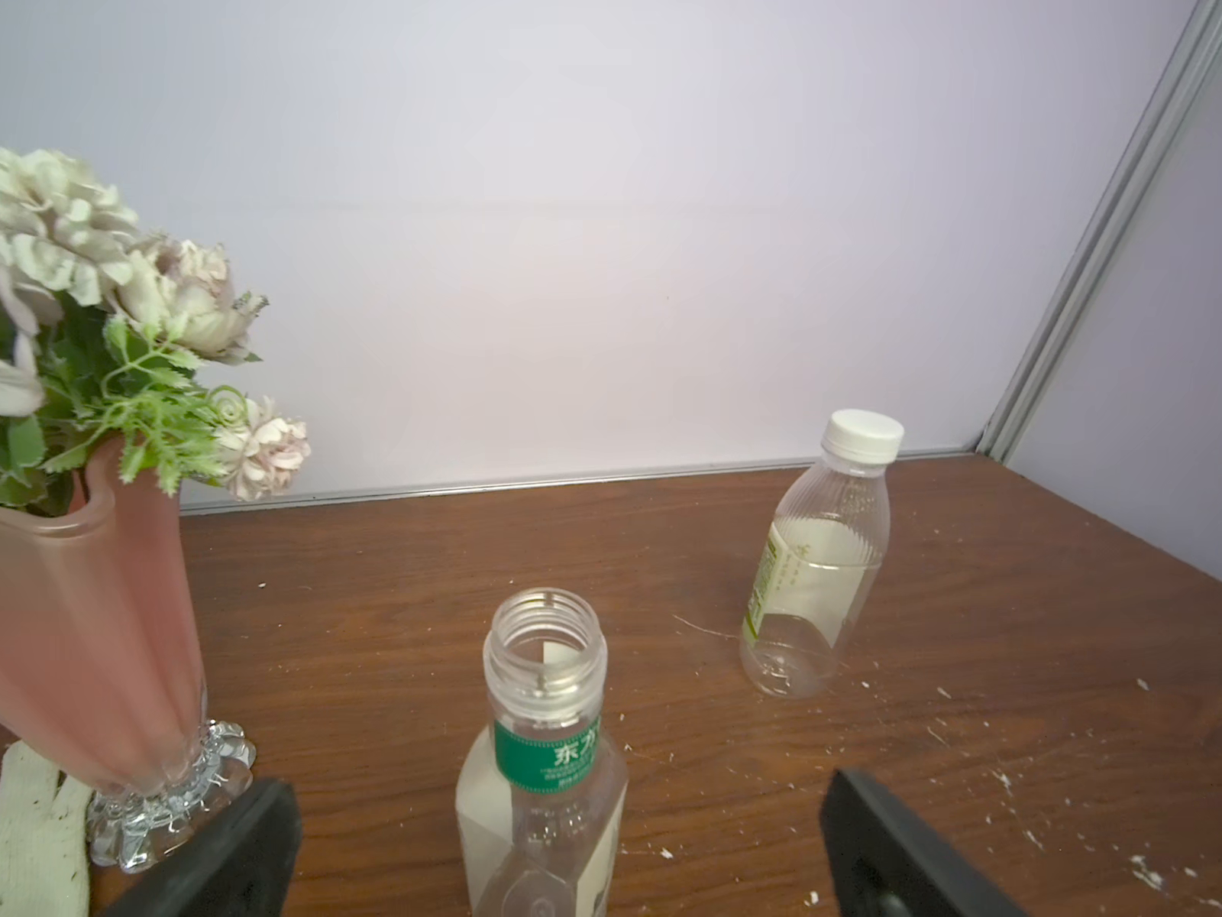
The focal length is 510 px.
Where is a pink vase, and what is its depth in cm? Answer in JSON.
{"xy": [42, 609], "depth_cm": 19.8}
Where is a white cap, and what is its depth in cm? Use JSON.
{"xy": [862, 434], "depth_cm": 29.6}
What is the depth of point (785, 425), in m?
0.69
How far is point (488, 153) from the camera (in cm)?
49.0
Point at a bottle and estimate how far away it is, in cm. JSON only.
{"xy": [541, 781], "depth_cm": 17.4}
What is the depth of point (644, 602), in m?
0.46
